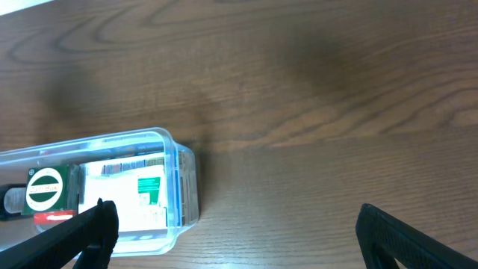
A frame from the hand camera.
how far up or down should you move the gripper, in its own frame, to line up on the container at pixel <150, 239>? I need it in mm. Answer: down by 168 mm
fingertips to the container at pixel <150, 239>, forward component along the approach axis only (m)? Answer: 0.141 m
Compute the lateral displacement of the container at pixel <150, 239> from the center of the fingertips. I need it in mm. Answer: left by 106 mm
